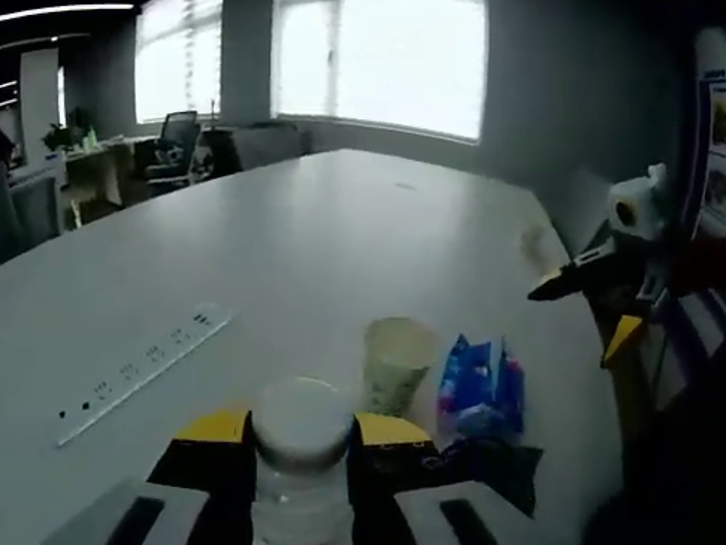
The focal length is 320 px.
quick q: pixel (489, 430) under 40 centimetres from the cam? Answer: yep
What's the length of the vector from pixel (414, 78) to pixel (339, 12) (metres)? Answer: distance from pixel (414, 78) to pixel (339, 12) is roughly 0.843 metres
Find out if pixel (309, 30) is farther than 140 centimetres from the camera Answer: yep
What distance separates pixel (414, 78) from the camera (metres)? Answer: From the viewpoint of this photo, pixel (414, 78) is 1.974 metres away.
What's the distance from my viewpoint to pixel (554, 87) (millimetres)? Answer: From the lens, pixel (554, 87) is about 1533 millimetres away.
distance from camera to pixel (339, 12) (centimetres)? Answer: Pixel (339, 12) is at a depth of 187.4 centimetres.
